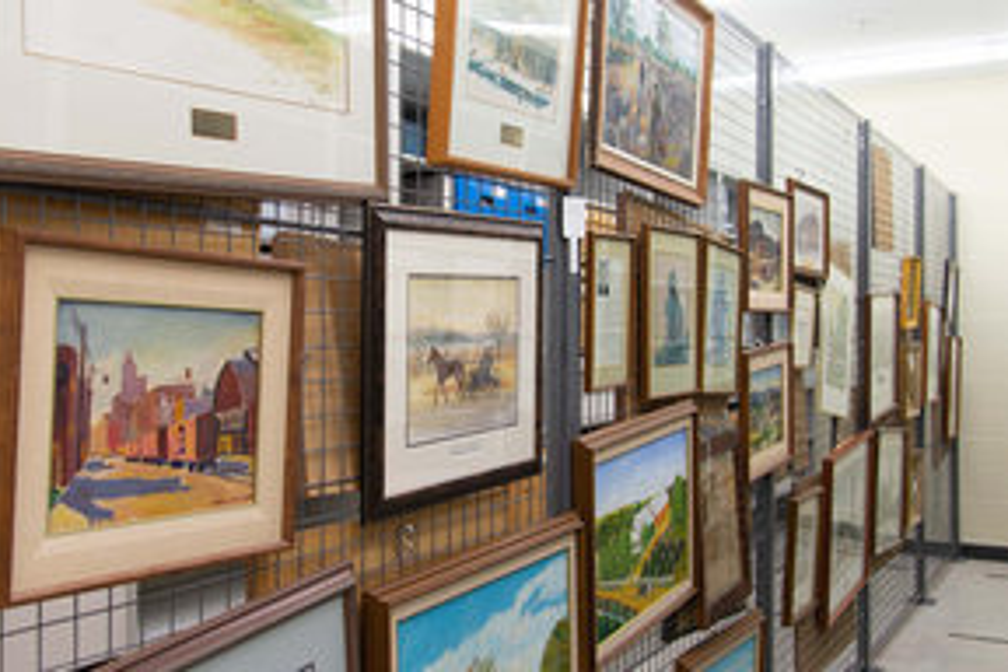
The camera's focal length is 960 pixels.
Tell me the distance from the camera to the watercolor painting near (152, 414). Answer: About 1.24 metres
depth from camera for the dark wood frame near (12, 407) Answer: About 1.11 metres
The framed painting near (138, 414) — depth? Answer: About 1.23 metres
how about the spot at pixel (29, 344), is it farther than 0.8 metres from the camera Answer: Yep
